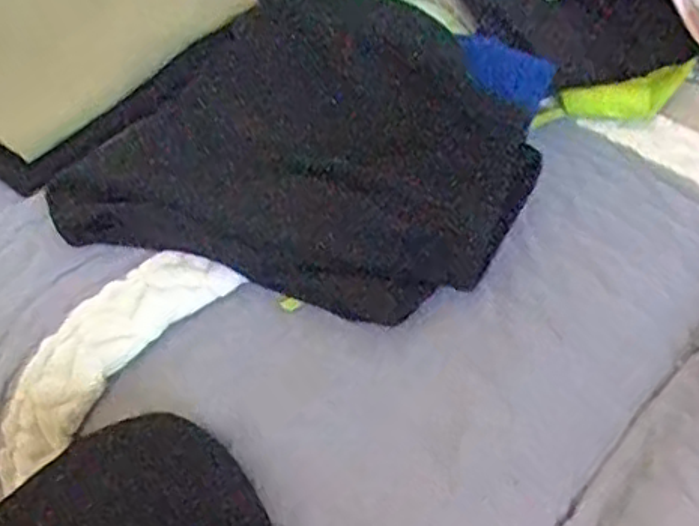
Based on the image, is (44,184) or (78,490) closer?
(78,490)

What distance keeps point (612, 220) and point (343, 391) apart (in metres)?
0.181

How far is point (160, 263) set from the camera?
18.21 inches

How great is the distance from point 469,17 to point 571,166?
6.34 inches

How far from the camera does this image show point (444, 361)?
0.446 m

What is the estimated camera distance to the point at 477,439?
16.74 inches

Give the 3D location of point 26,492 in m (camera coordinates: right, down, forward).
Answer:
(-0.140, 0.099, 0.362)

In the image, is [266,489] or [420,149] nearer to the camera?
[266,489]

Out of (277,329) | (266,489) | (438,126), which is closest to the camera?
(266,489)

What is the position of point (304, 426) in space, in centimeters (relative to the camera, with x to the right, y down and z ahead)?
(-2.3, 8.2, 42.1)

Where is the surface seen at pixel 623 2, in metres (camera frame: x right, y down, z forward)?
(0.191, -0.182, 0.597)

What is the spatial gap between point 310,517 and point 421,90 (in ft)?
0.829

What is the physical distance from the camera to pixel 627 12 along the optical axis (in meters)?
0.598

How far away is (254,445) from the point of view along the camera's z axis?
0.413 m

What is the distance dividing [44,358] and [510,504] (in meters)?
0.254

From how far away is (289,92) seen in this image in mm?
501

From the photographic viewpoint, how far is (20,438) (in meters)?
0.480

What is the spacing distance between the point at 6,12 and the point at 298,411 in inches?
16.13

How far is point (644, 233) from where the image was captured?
1.560 feet

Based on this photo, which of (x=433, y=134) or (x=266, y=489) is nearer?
(x=266, y=489)

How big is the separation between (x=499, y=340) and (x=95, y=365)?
214 mm

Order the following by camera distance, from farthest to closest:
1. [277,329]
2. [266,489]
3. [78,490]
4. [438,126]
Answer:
[438,126], [277,329], [266,489], [78,490]

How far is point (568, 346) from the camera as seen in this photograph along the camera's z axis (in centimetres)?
44.3
